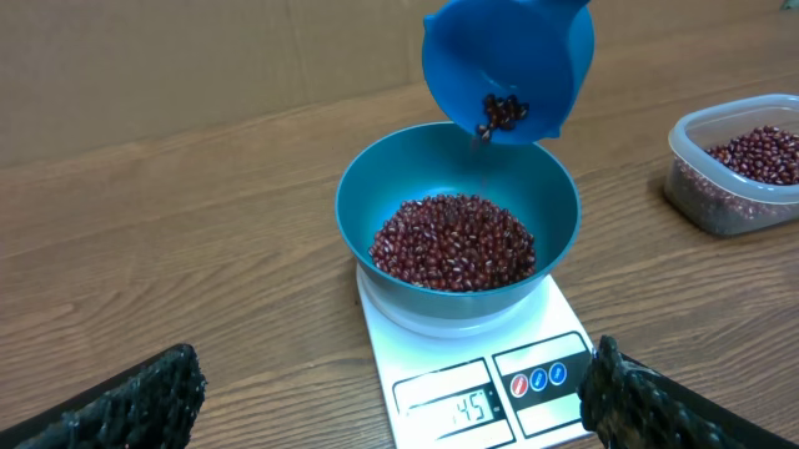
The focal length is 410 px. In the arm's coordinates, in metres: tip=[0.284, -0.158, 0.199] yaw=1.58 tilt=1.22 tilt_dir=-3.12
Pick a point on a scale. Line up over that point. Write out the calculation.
Scale: at (481, 379)
Going straight down, the gripper lands: below the image
Error right in the image ≈ 0.051 m
Error up in the image ≈ 0.075 m
Image right, in the arm's axes = (cos(yaw), sin(yaw)) = (cos(1.58), sin(1.58)) = (-0.009, 1.000)
Image up, in the arm's axes = (-sin(yaw), cos(yaw)) = (-1.000, -0.009)
Move = error right × image right + error up × image up = 0.051 × (-0.009, 1.000) + 0.075 × (-1.000, -0.009) = (-0.075, 0.050) m
Goal = tip + move = (0.284, -0.158) + (-0.075, 0.050) = (0.209, -0.108) m
Distance to move = √((-0.075)² + 0.050²) = 0.090 m
Lined up before the move (within 0.02 m)? 0.090 ≥ 0.02, so no
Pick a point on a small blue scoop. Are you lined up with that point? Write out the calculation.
Small blue scoop: at (506, 56)
Going straight down, the gripper lands: below the image
Error right in the image ≈ 0.056 m
Error up in the image ≈ 0.170 m
Image right, in the arm's axes = (cos(yaw), sin(yaw)) = (cos(1.58), sin(1.58)) = (-0.009, 1.000)
Image up, in the arm's axes = (-sin(yaw), cos(yaw)) = (-1.000, -0.009)
Move = error right × image right + error up × image up = 0.056 × (-0.009, 1.000) + 0.170 × (-1.000, -0.009) = (-0.171, 0.054) m
Goal = tip + move = (0.284, -0.158) + (-0.171, 0.054) = (0.113, -0.104) m
Distance to move = √((-0.171)² + 0.054²) = 0.179 m
Lined up (within 0.02 m)? 0.179 ≥ 0.02, so no
